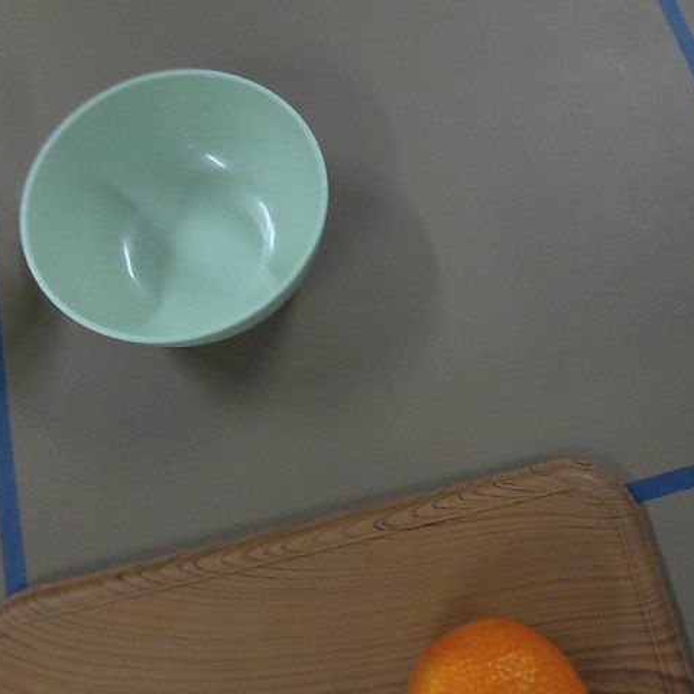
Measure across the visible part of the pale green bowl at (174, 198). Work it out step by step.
True size ≈ 13.5 cm
Edge pixels: (22, 207), (326, 207)
Size in pixels = 326 − 22 = 304 px
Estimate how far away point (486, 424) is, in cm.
32.4
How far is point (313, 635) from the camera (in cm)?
29.0
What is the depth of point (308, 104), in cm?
37.7
